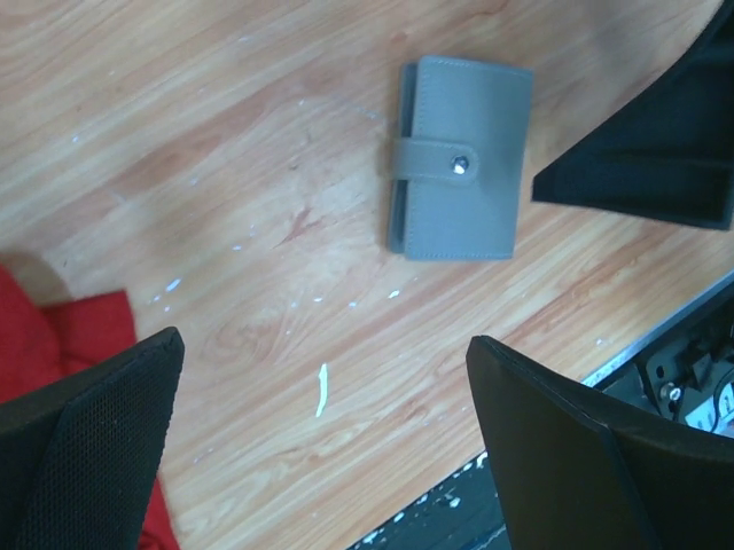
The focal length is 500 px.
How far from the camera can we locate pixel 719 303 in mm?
387

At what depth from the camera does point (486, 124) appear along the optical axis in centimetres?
26.7

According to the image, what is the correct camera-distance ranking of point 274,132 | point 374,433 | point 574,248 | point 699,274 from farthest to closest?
point 699,274 → point 574,248 → point 374,433 → point 274,132

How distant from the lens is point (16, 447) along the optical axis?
67mm

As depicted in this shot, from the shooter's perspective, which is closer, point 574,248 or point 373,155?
point 373,155

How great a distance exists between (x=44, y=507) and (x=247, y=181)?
19.9 cm

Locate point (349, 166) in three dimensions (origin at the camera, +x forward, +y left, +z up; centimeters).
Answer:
(27.1, 1.0, 5.9)

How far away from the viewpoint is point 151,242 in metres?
0.243

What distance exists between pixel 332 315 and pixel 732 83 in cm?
20.3

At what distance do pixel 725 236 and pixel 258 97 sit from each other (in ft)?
1.151

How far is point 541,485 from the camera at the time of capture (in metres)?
0.104

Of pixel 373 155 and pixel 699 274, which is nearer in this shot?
pixel 373 155

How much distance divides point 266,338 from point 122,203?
0.341ft

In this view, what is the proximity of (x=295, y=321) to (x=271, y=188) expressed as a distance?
7.5 cm

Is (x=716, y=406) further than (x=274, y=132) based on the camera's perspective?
Yes

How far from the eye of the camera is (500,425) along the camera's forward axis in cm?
12.7

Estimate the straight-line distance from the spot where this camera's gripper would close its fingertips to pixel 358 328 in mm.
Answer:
146

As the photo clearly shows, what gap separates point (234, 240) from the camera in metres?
0.258

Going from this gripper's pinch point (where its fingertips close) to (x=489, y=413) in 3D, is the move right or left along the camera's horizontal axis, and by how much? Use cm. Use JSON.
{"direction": "right", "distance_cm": 4.6}

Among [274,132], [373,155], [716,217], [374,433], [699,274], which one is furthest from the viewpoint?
[699,274]

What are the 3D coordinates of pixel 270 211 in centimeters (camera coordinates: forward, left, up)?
(26.1, 5.2, 3.4)

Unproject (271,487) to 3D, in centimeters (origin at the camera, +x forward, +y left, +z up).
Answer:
(29.7, 5.9, -13.0)

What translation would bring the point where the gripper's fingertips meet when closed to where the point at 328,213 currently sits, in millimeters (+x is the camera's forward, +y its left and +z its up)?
(124, 9, 54)

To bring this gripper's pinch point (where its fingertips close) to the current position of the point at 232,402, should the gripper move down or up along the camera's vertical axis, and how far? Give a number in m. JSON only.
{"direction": "down", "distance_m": 0.053}

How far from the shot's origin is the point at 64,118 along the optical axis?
0.218 m

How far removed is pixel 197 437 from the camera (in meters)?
0.274

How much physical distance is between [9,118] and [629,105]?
266 millimetres
